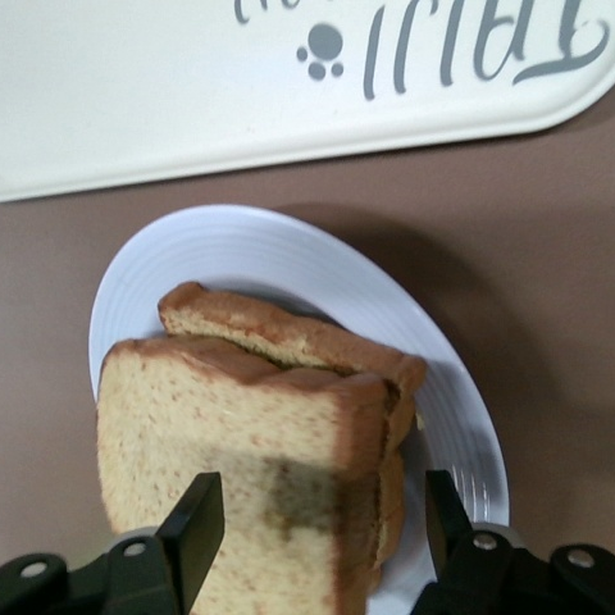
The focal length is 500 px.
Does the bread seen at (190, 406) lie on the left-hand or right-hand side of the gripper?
left
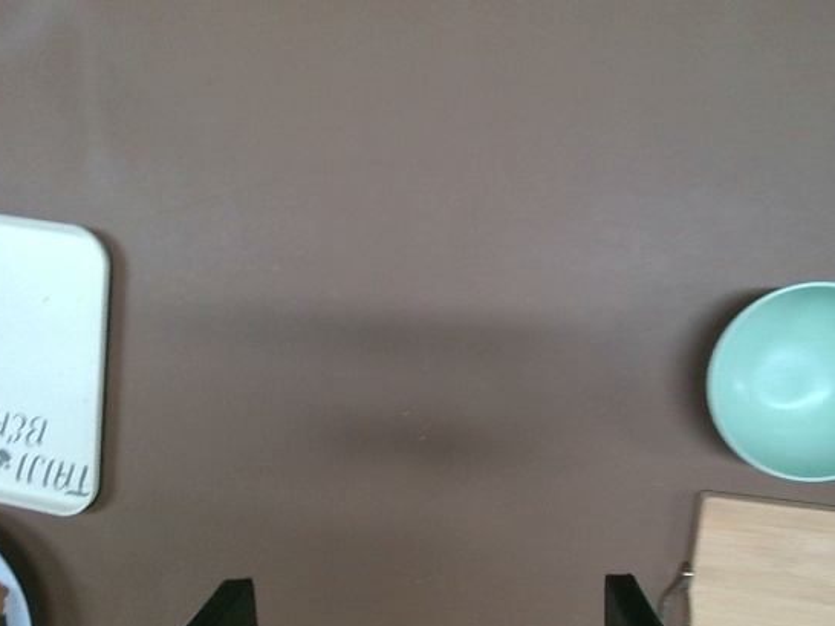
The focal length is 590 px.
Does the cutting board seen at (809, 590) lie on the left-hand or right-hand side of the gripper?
right
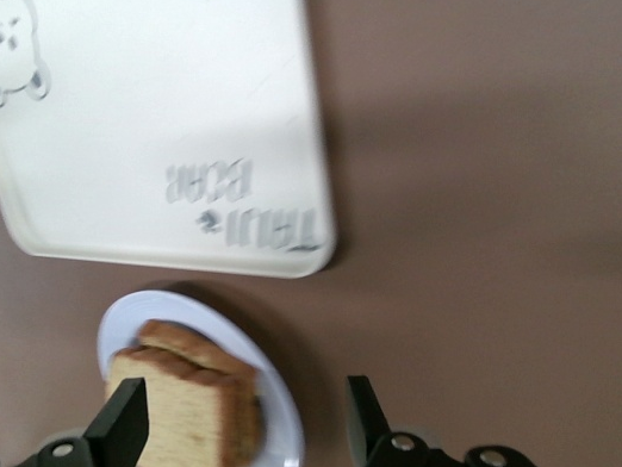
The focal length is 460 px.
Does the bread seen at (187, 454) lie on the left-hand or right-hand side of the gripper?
left
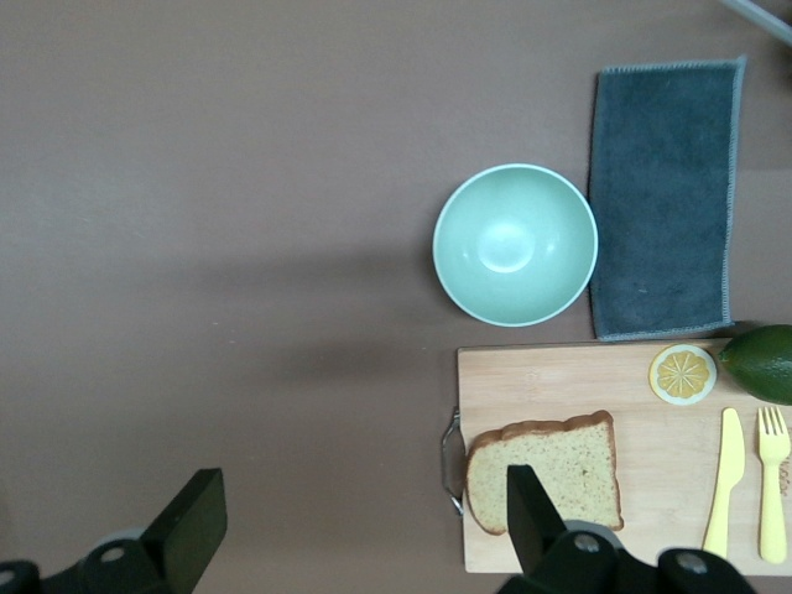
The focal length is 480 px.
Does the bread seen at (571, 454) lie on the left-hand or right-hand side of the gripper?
right
